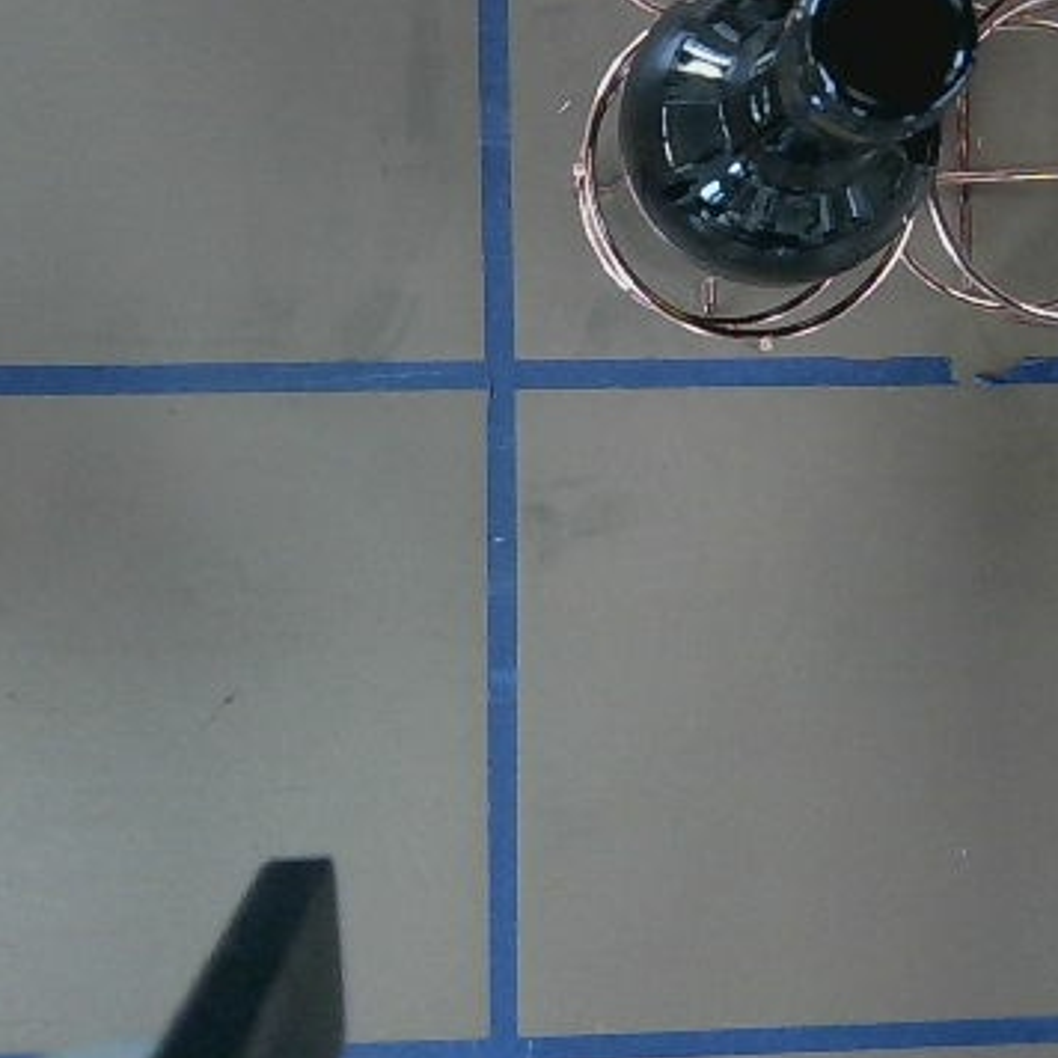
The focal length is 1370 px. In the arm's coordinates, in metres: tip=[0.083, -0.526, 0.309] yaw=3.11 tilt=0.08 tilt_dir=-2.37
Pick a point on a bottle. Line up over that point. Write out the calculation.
Bottle: pixel (794, 84)
Going straight down, the gripper lands at: (637, 514)
Error right in the picture ≈ 0.016 m
Error up in the picture ≈ 0.103 m
Picture right, in the arm's axes = (cos(yaw), sin(yaw)) = (cos(3.11), sin(3.11)) = (-1.000, 0.032)
Picture up, in the arm's axes = (-sin(yaw), cos(yaw)) = (-0.032, -1.000)
Move = error right · picture right + error up · picture up = 0.016 · (-1.000, 0.032) + 0.103 · (-0.032, -1.000) = (-0.019, -0.102) m
New position = tip + move = (0.083, -0.526) + (-0.019, -0.102) = (0.064, -0.628) m
Length of the move = √((-0.019)² + (-0.102)²) = 0.104 m
Lined up before moving (within 0.02 m)? 0.104 ≥ 0.02, so no
